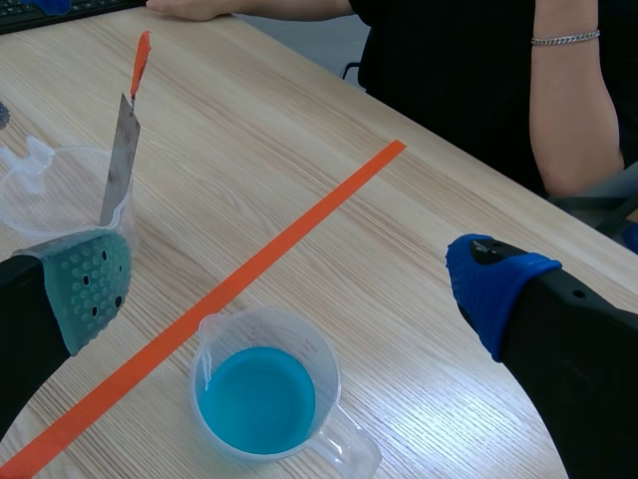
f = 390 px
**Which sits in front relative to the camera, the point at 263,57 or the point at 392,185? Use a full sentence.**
Comparing the point at 263,57 and the point at 392,185, the smaller distance from the camera belongs to the point at 392,185.

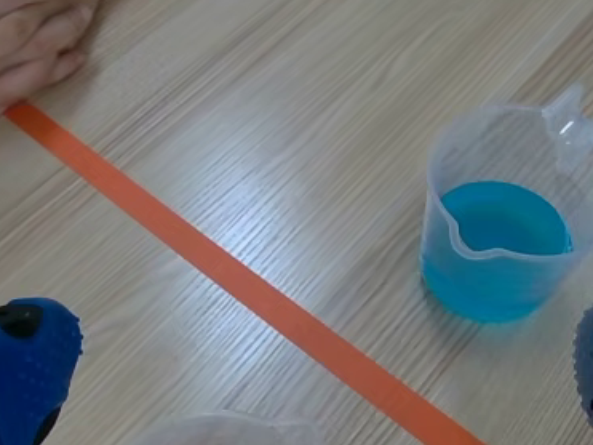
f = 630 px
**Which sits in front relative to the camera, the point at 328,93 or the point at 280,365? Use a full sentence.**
Comparing the point at 328,93 and the point at 280,365, the smaller distance from the camera belongs to the point at 280,365.

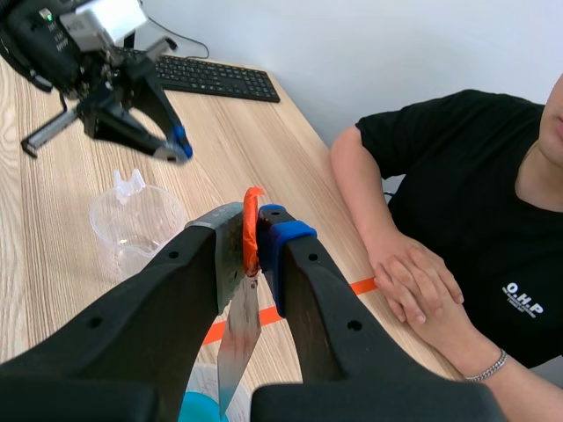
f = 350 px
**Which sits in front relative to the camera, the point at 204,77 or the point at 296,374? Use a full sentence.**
Comparing the point at 204,77 and the point at 296,374, the smaller distance from the camera belongs to the point at 296,374.

